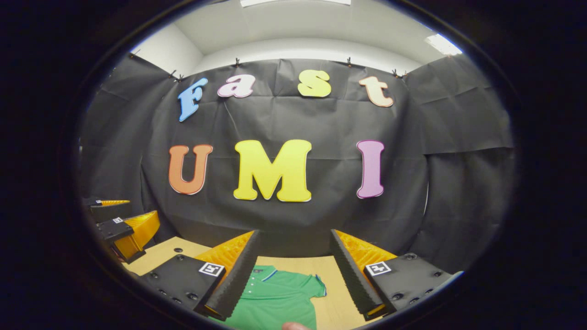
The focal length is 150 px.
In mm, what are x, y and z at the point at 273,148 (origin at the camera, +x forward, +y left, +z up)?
(672, 99, 105)

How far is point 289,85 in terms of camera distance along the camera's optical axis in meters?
0.744

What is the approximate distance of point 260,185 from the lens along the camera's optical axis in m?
0.644

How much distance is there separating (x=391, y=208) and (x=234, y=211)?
790mm

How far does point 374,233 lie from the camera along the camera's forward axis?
0.620 m

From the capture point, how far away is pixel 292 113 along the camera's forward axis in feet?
2.332

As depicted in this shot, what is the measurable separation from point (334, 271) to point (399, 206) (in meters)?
0.501

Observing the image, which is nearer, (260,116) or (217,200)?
(217,200)

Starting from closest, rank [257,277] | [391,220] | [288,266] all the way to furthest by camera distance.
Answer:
[257,277] < [288,266] < [391,220]

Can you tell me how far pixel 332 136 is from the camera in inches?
26.87

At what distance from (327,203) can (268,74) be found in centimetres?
93.3

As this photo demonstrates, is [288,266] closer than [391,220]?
Yes

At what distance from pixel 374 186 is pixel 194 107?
115.9cm

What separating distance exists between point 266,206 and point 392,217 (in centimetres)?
65.5

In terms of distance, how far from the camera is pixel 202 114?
69.3cm

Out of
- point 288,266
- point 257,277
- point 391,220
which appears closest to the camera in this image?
point 257,277

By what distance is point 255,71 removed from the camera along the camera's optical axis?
29.84 inches

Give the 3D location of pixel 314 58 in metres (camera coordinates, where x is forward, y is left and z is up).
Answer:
(0.781, -0.145, 0.913)

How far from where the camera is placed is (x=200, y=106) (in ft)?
2.298

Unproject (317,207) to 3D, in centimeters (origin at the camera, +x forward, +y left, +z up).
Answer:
(63.0, -10.3, -19.5)

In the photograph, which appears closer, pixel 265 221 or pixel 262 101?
pixel 265 221

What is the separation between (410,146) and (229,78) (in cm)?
122.6

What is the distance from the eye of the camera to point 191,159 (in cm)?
64.7
